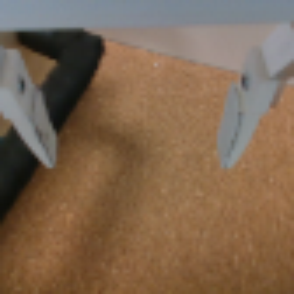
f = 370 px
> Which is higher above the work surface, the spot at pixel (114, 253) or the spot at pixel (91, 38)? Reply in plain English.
Of the spot at pixel (114, 253) and the spot at pixel (91, 38), the spot at pixel (91, 38) is higher.
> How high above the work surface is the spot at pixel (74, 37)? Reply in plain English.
Measured up from the work surface, the spot at pixel (74, 37) is at 0.159 metres.
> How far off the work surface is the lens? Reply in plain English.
The camera is 0.366 metres above the work surface.
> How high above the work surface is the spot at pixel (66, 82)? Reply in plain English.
The spot at pixel (66, 82) is 0.155 metres above the work surface.
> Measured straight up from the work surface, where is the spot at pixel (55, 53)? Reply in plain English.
Relative to the work surface, the height of the spot at pixel (55, 53) is 0.146 metres.
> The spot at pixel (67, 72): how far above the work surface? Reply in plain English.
Measured up from the work surface, the spot at pixel (67, 72) is at 0.157 metres.
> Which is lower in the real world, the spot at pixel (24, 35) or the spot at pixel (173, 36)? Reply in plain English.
The one that's lower is the spot at pixel (173, 36).
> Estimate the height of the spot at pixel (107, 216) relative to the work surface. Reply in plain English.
The spot at pixel (107, 216) is 0.000 metres above the work surface.
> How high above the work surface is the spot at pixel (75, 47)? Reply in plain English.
Measured up from the work surface, the spot at pixel (75, 47) is at 0.158 metres.
